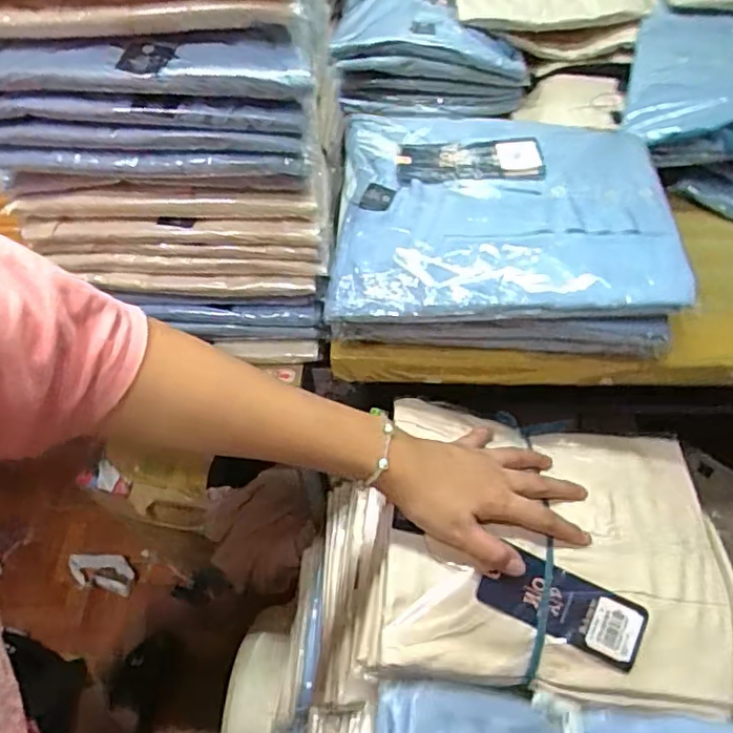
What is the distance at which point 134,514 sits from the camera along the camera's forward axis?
0.999 m

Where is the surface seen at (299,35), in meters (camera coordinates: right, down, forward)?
(-0.038, -0.191, 0.352)

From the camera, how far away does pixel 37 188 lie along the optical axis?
40.7cm

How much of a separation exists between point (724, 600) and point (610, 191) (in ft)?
1.039

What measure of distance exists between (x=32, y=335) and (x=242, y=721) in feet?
2.293

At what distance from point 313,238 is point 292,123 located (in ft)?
0.293

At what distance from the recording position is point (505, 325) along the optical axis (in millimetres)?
464

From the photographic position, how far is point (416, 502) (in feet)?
1.349

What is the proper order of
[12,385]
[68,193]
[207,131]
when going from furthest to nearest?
[68,193] → [207,131] → [12,385]

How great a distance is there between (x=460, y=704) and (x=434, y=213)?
0.342m

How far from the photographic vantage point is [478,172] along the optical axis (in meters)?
0.493

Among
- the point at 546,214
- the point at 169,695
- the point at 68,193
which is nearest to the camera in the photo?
the point at 68,193

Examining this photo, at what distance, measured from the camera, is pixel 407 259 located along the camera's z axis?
18.06 inches

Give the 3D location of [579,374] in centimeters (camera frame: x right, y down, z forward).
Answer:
(17.7, 0.7, 50.8)

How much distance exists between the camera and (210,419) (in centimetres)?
36.9

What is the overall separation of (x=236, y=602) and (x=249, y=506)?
0.487 m

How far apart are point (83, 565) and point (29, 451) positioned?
44.49 inches

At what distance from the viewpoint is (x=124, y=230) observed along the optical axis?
1.412 ft

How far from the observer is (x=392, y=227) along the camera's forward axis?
476 mm

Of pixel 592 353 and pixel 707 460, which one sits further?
pixel 707 460

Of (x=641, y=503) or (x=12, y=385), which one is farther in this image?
(x=641, y=503)

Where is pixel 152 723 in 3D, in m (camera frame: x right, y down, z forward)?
(-0.402, 0.670, 1.150)

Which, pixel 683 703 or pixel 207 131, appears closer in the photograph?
pixel 207 131
